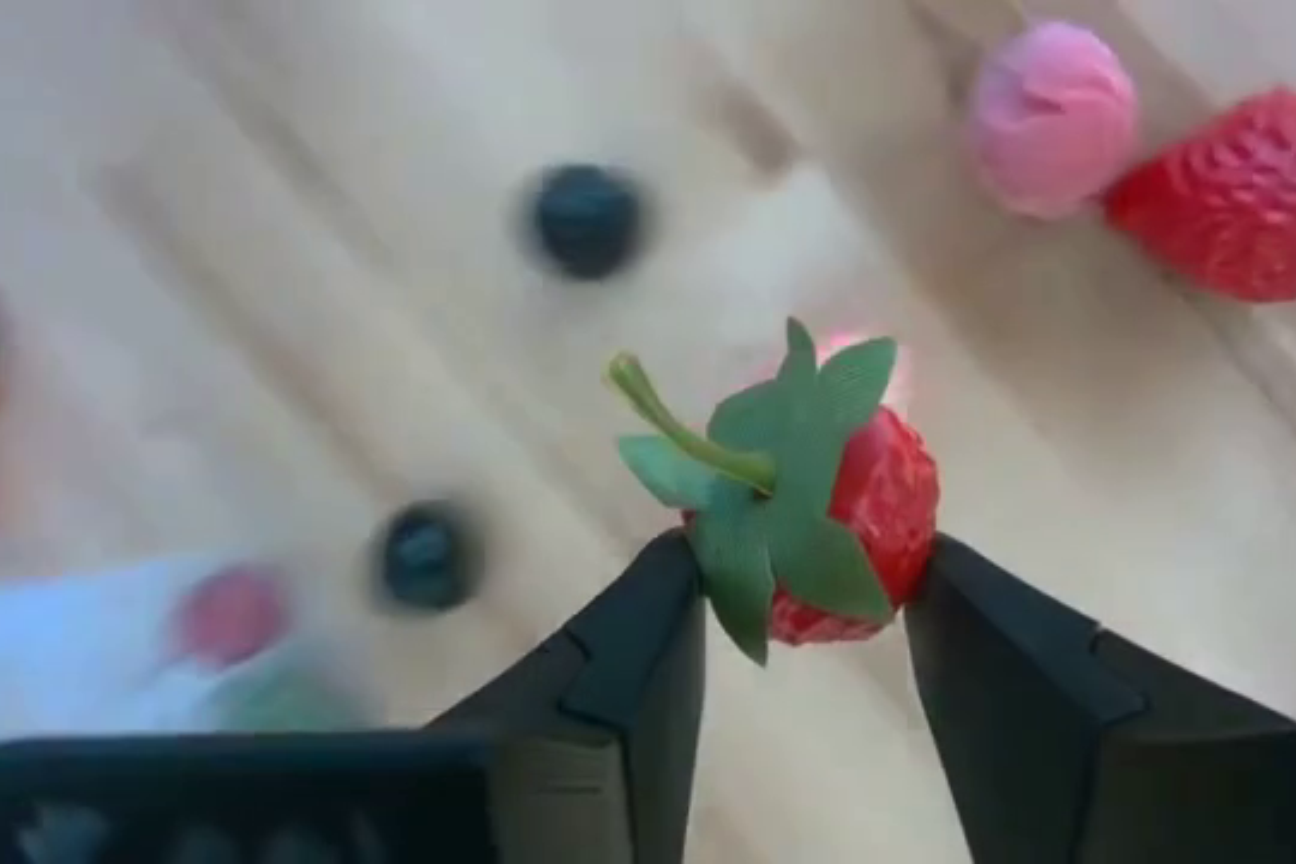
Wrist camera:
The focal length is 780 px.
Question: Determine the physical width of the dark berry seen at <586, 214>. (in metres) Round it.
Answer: 0.02 metres

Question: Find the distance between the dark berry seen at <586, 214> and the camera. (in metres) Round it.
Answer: 0.15 metres

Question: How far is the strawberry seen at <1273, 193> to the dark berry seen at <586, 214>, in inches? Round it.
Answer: 4 inches

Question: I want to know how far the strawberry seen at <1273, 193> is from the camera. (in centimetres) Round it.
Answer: 11 centimetres

